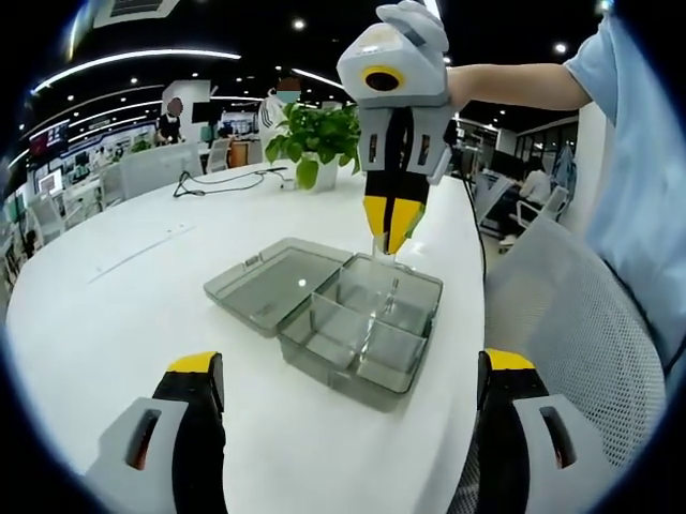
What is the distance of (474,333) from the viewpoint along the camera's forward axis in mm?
242

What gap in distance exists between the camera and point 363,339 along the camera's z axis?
8.87 inches

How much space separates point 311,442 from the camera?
0.416 ft

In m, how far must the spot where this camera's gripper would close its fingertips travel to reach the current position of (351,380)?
0.044

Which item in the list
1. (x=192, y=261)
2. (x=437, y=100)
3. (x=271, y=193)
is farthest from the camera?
(x=271, y=193)

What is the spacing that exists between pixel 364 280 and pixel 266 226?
0.256 metres

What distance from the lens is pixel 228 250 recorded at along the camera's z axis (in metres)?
0.349

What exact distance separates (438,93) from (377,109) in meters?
0.060

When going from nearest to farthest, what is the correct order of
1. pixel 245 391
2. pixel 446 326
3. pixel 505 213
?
pixel 245 391
pixel 446 326
pixel 505 213

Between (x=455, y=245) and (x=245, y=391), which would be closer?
(x=245, y=391)

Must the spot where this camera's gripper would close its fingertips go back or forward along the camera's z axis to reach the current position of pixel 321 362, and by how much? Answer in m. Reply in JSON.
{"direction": "forward", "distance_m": 0.039}

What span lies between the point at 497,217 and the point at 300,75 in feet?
15.846

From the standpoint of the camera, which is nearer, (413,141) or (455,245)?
(413,141)

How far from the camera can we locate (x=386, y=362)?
0.203 meters

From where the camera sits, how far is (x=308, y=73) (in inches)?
146.25

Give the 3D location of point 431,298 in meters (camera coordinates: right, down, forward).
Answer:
(0.093, 0.048, 0.241)

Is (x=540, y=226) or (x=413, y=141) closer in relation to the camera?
(x=413, y=141)

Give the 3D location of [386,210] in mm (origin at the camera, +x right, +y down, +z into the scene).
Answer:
(30, -36, 176)

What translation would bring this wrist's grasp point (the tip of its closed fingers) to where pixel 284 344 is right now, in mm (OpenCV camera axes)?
(-56, 15, 55)

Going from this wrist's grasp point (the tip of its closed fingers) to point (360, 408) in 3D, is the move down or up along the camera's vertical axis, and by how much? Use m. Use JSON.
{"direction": "down", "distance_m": 0.070}

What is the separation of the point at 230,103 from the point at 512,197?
5717 mm

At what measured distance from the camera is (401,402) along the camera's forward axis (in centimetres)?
16.6

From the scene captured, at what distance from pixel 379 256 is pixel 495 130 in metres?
6.379

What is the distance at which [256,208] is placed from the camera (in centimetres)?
53.3

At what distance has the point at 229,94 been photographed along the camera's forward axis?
369.8cm

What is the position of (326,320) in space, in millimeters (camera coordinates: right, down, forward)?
(-23, 66, 222)

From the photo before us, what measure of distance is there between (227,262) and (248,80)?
5.630 meters
